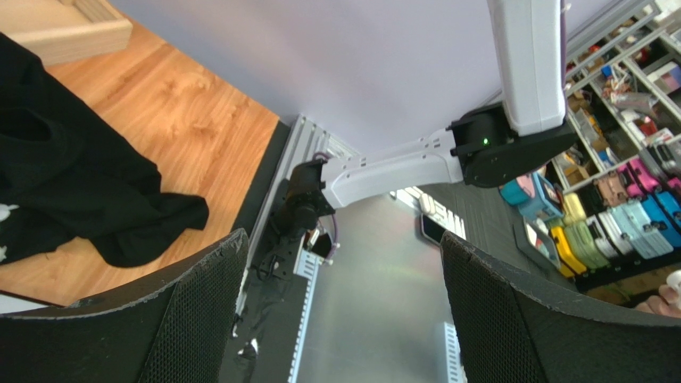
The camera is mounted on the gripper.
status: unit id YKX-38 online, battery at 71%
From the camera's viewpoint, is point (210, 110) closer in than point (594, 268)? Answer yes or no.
Yes
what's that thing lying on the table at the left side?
a piece of black clothing
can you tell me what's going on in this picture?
a tilted view past two dark gripper fingers shows a wooden tabletop with some fabric on it, a robot arm beside it, and cluttered shelves with colorful items off to the right.
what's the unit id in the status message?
YKX-38
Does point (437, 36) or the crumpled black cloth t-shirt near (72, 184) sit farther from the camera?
Point (437, 36)
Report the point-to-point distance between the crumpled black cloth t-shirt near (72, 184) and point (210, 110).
0.320 metres
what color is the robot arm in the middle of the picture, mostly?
white with black joints
